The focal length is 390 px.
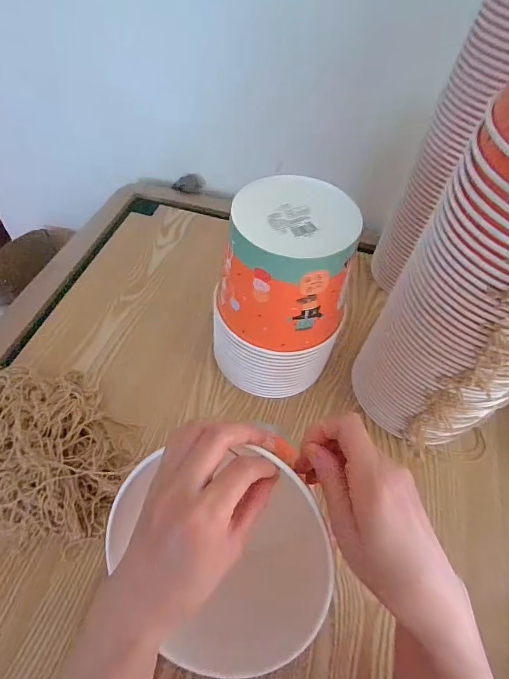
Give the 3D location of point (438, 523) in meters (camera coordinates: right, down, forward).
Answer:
(0.211, 0.210, 0.462)

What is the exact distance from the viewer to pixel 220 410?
0.51 metres

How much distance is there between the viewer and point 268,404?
521 mm

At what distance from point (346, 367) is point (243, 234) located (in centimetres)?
28.2

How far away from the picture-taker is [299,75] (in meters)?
1.05

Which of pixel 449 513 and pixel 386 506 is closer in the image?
pixel 386 506

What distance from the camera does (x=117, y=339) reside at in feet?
1.84

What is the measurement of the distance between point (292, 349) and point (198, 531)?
0.25 m

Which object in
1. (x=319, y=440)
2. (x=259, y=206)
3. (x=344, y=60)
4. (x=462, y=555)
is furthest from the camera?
(x=344, y=60)

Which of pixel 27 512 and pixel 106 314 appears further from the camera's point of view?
pixel 106 314

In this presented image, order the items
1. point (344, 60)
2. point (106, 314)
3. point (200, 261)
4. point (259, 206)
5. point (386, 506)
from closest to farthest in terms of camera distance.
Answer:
1. point (386, 506)
2. point (259, 206)
3. point (106, 314)
4. point (200, 261)
5. point (344, 60)

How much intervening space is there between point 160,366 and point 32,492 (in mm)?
212

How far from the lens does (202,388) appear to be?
53.1 cm

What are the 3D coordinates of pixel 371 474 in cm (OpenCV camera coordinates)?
(6.9, 8.0, 23.7)

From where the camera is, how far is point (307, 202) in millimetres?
402

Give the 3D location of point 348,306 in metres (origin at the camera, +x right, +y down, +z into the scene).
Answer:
(0.154, -0.055, 0.642)

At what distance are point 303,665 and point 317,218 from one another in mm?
430

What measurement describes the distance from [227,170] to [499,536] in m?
1.06

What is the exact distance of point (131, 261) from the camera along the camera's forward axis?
64.6cm

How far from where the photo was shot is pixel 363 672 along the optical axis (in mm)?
379

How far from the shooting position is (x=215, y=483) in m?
0.23

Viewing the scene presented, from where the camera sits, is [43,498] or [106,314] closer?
[43,498]

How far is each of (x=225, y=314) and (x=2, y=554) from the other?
0.34m
